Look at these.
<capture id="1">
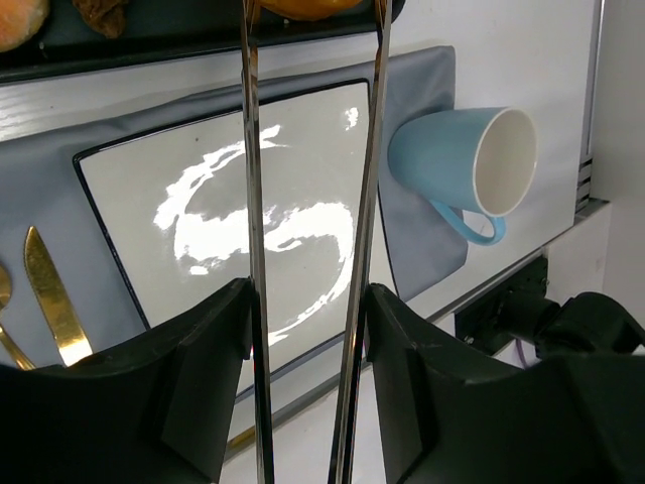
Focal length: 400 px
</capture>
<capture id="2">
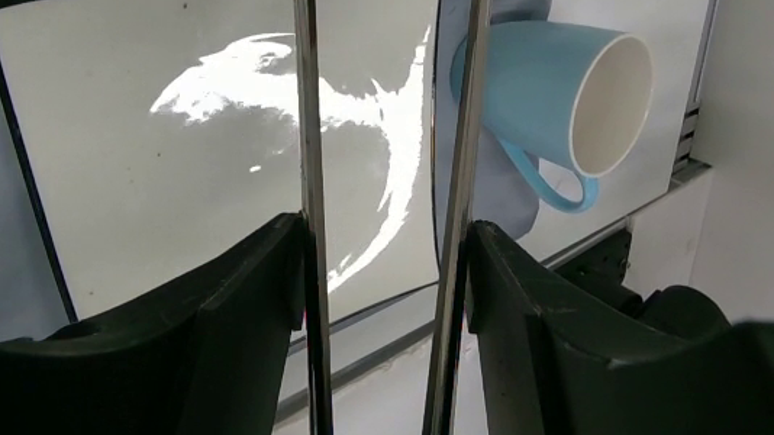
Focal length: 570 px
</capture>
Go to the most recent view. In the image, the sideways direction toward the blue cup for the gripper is right.
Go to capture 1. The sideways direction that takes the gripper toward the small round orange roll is left.
